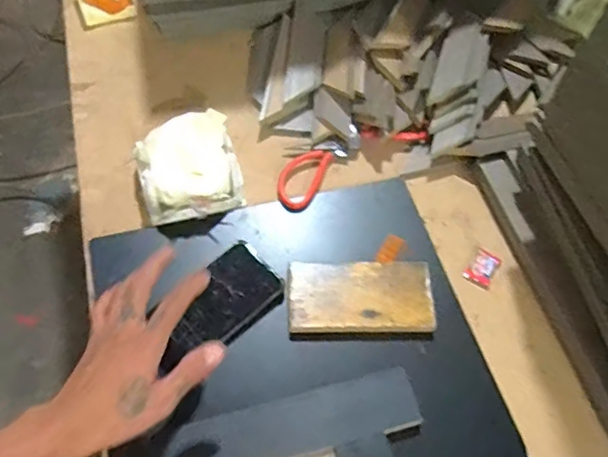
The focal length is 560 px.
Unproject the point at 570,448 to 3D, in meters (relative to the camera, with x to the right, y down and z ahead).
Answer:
(0.259, 0.214, 0.542)

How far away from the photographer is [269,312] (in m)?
0.58

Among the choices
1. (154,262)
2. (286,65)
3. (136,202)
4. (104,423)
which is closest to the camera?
(104,423)

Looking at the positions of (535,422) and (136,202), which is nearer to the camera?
(535,422)

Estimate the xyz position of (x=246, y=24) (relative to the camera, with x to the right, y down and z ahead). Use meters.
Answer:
(-0.081, -0.287, 0.785)

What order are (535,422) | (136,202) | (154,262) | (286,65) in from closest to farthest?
(154,262) → (535,422) → (136,202) → (286,65)

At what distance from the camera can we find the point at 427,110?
700mm

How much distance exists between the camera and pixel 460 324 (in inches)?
23.77

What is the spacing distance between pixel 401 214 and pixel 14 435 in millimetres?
448

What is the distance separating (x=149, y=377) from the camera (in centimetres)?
42.8

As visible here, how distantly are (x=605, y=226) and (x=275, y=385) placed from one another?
359 mm

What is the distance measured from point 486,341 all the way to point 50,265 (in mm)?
1282

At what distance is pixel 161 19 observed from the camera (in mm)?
780

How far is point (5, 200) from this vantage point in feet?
5.32

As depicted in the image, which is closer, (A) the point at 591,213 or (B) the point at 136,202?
(A) the point at 591,213

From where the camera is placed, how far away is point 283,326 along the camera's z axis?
57.9 centimetres

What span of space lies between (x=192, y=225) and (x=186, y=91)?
0.698ft

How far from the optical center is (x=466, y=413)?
0.56 metres

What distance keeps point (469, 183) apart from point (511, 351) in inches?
8.20

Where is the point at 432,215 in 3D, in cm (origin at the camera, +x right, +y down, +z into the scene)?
(15.3, -1.6, 66.7)

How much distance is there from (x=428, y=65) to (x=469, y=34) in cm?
7.3

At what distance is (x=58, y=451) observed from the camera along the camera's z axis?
1.284 ft

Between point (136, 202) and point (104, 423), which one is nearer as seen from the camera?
point (104, 423)
